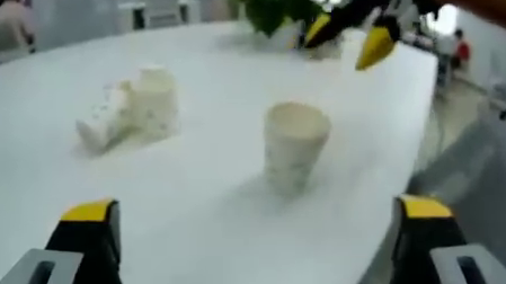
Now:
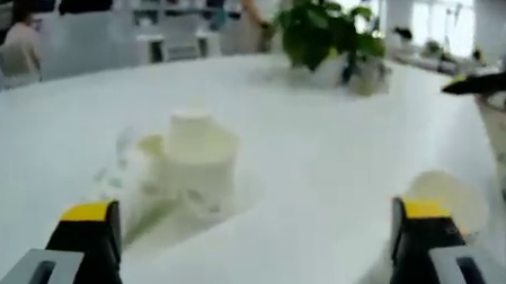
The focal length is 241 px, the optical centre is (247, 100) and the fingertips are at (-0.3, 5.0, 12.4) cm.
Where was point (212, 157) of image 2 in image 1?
[162, 89]
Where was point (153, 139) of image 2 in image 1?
[127, 82]
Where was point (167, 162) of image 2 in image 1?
[134, 95]
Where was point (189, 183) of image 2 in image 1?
[147, 107]
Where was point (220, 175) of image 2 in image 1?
[165, 100]
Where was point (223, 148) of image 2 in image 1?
[169, 85]
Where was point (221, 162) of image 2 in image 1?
[166, 92]
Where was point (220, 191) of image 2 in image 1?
[166, 111]
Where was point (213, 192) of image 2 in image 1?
[161, 112]
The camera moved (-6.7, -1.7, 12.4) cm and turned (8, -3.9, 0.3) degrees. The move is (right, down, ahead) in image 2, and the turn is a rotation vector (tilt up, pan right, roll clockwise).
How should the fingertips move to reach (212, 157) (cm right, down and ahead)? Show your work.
In image 1: (162, 89)
Lens distortion: too large to triangulate
Depth by eye ≈ 19.7 cm
Right of the camera = (x − centre x) × depth ÷ focal length = (212 − 247) × 19.7 ÷ 241 = -2.9 cm
Down from the camera = (y − centre y) × depth ÷ focal length = (157 − 100) × 19.7 ÷ 241 = 4.7 cm
Offset = (right, down, depth) − fingertips = (-2.9, 4.7, 19.7) − (-0.3, 5.0, 12.4) = (-2.6, -0.3, 7.3) cm
Between the fingers? no
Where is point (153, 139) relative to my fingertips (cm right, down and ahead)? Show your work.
In image 1: (127, 82)
Lens distortion: too large to triangulate
Depth by eye ≈ 23.6 cm
Right of the camera ≈ -9.7 cm
Down from the camera ≈ 4.1 cm
Offset = (right, down, depth) − fingertips = (-9.7, 4.1, 23.6) − (-0.3, 5.0, 12.4) = (-9.4, -0.9, 11.2) cm
Between the fingers? no
